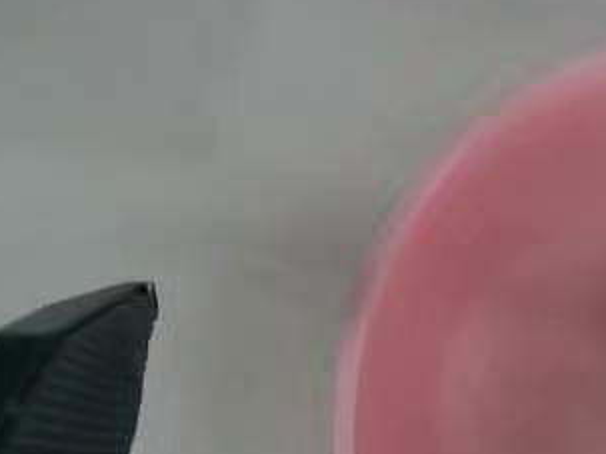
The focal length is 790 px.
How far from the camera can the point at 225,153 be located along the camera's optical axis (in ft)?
0.58

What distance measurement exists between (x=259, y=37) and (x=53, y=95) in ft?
0.16

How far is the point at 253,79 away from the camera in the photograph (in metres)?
0.18

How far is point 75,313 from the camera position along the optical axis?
0.283ft

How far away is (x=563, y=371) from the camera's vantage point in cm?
17.1

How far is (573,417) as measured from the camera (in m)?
0.17

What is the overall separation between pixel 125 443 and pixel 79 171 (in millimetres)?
91

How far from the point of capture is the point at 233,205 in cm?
17.2

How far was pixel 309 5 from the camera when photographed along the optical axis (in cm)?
18.6

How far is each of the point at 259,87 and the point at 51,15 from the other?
0.160 ft

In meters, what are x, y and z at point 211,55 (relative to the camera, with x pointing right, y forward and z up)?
(-0.021, 0.181, 0.039)

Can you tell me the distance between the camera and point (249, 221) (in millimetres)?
171

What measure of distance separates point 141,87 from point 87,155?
19 millimetres

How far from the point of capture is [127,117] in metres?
0.18

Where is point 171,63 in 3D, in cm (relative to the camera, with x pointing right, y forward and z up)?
(-3.0, 18.0, 3.7)

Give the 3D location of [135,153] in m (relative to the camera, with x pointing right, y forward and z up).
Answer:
(-0.036, 0.174, 0.016)
